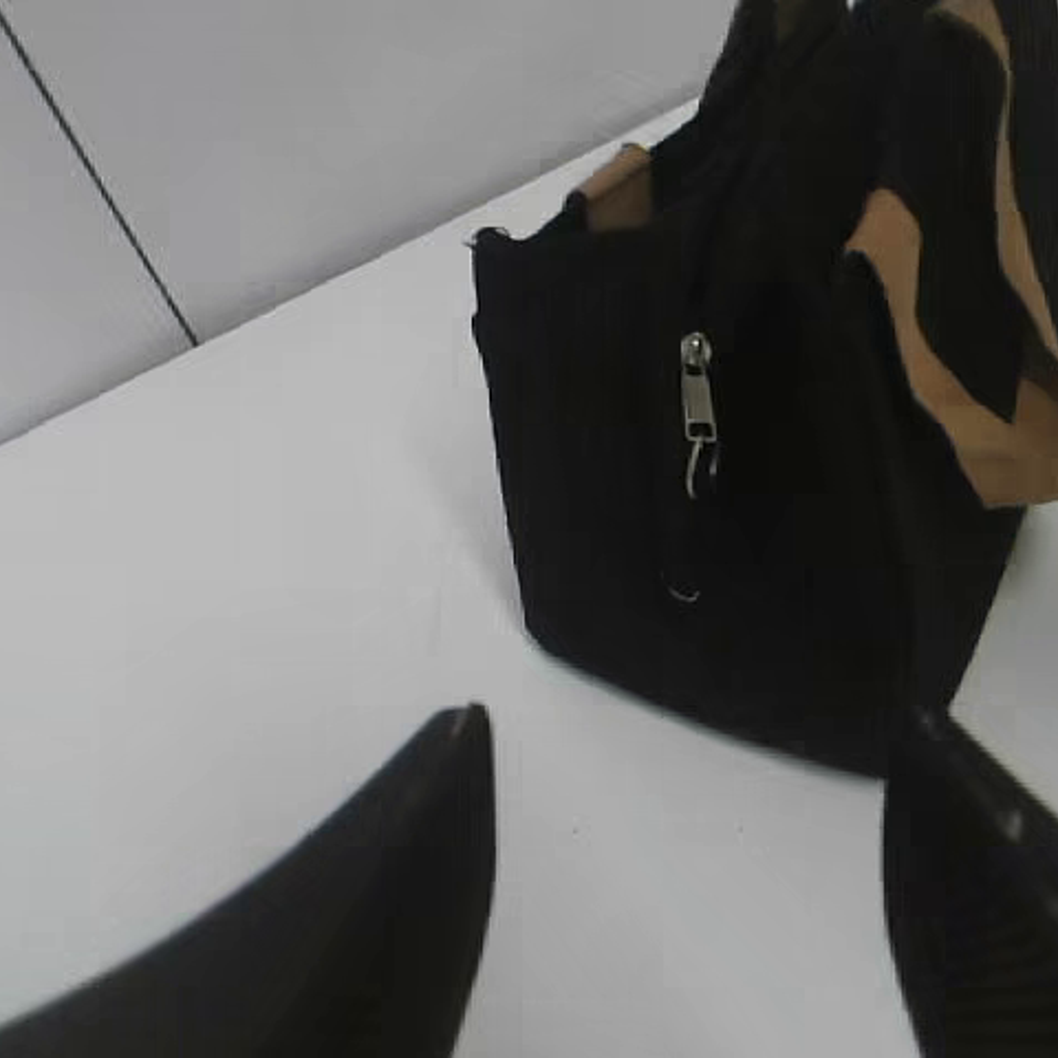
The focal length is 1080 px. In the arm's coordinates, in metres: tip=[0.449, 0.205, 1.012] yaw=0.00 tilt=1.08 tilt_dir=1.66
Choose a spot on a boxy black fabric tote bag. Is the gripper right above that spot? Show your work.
Boxy black fabric tote bag: pixel (900, 221)
Going straight down, the gripper lands: below the picture
Gap right in the picture ≈ 0.045 m
Gap up in the picture ≈ 0.174 m
Picture right, in the arm's axes = (cos(yaw), sin(yaw)) = (cos(0.00), sin(0.00)) = (1.000, 0.000)
Picture up, in the arm's axes = (-sin(yaw), cos(yaw)) = (0.000, 1.000)
Move = gap right × picture right + gap up × picture up = 0.045 × (1.000, 0.000) + 0.174 × (0.000, 1.000) = (0.045, 0.174) m
New position = tip + move = (0.449, 0.205) + (0.045, 0.174) = (0.494, 0.379) m
Distance to move = √(0.045² + 0.174²) = 0.180 m
Lined up (within 0.02 m)? 0.180 ≥ 0.02, so no
